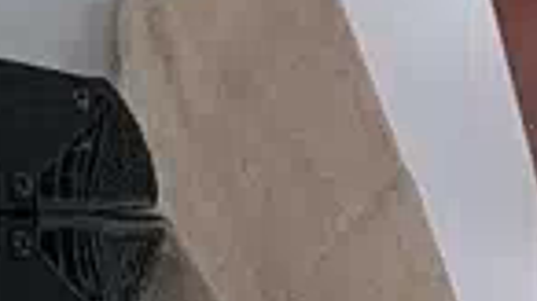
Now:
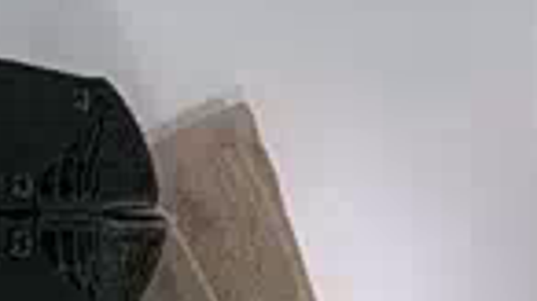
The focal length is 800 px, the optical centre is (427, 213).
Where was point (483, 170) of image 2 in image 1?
[429, 12]
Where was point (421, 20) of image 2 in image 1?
out of view
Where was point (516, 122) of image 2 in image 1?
out of view
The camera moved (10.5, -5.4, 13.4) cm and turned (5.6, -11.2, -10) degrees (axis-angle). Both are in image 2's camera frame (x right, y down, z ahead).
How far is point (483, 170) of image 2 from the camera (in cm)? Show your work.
Match in image 1: (429, 12)
Lens distortion: small
Without the rotation = (429, 12) rotated by (-5.6, 11.2, 10) degrees = (614, 107)
Disparity in x = 614 - 483 = 131 px
Pixels from centre = 614 - 427 = 187 px
Depth = (focal length * move right - pixels from centre * move ahead) / disparity = (800 * 10.5 - 187 * 13.4) / 131 = (8400 - 2505.8) / 131 = 5894.2 / 131 = 45.0 cm
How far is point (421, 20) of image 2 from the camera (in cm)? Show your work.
Match in image 1: out of view, so can't triangulate
Estimated depth ≈ 39.5 cm
